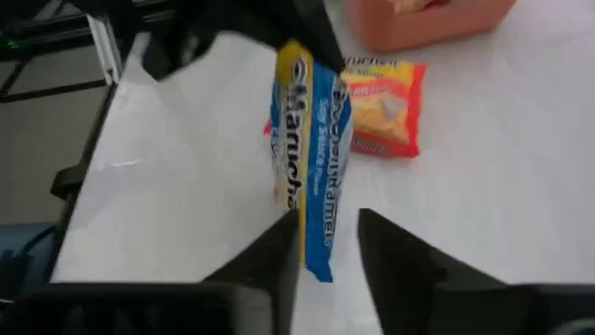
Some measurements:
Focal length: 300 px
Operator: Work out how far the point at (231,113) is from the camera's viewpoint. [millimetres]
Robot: 353
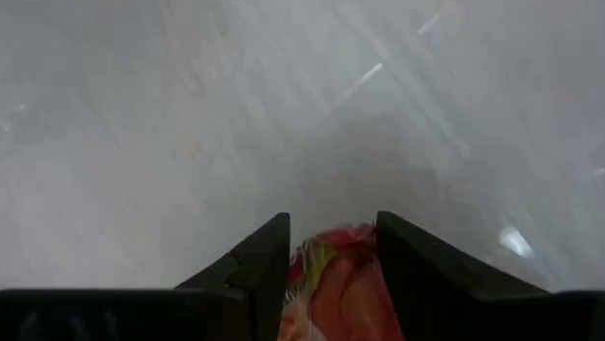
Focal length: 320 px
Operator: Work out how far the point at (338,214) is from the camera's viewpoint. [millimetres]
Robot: 140
